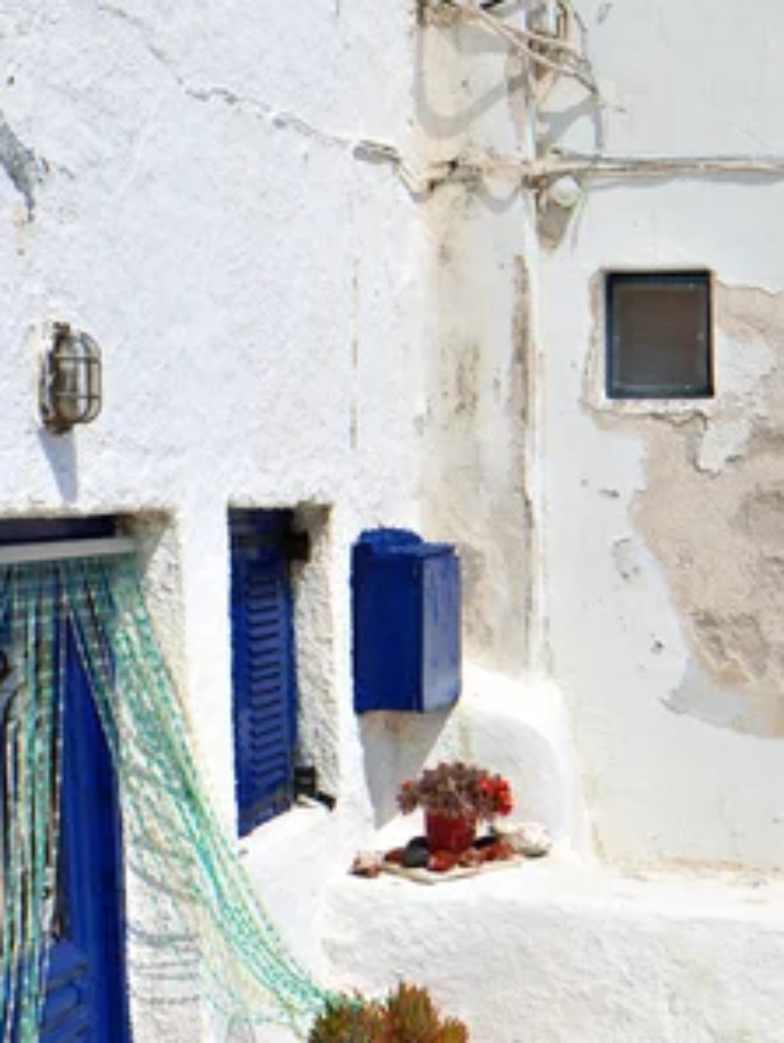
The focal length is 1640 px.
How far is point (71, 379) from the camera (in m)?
3.61
